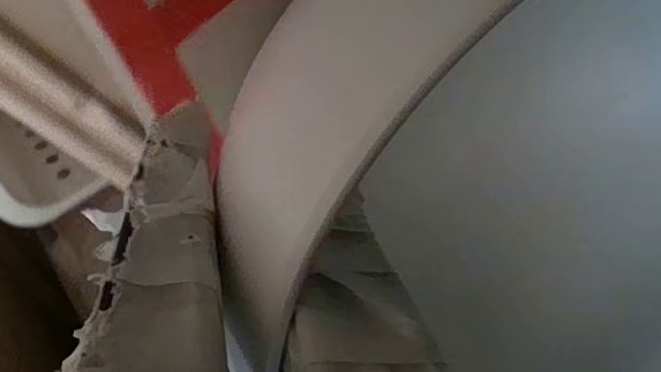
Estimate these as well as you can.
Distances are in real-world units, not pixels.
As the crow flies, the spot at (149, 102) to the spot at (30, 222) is 27.6 cm.
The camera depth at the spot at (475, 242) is 20.4 cm.
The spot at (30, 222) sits 38.3 cm from the camera.
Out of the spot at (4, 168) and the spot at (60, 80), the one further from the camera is the spot at (4, 168).
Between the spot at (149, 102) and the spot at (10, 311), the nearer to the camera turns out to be the spot at (149, 102).
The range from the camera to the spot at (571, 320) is 20.7 cm.
